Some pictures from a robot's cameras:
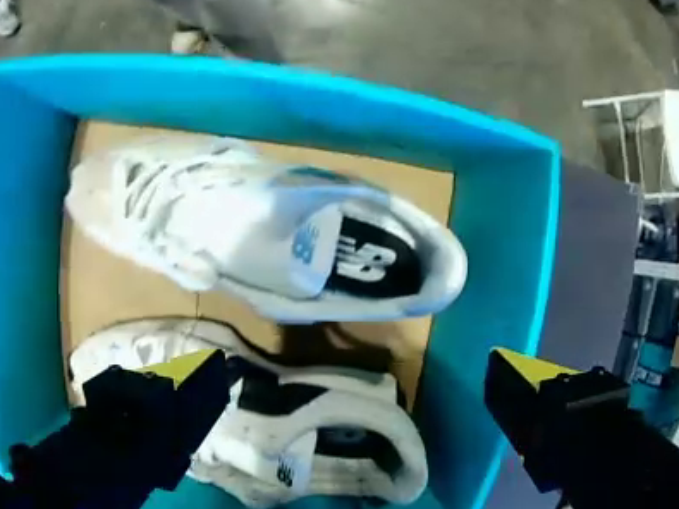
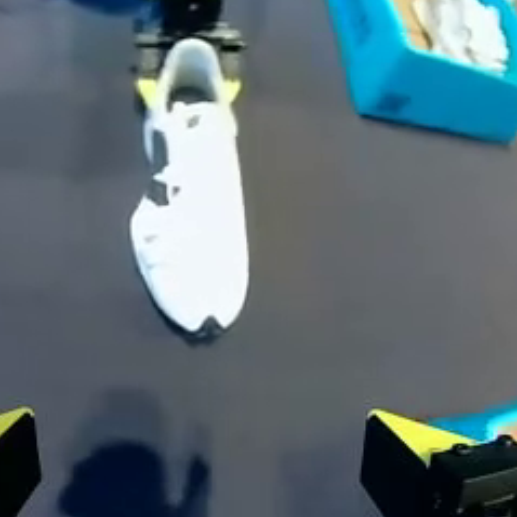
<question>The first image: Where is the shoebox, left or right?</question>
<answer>left</answer>
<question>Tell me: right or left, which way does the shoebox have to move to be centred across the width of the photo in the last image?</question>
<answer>left</answer>
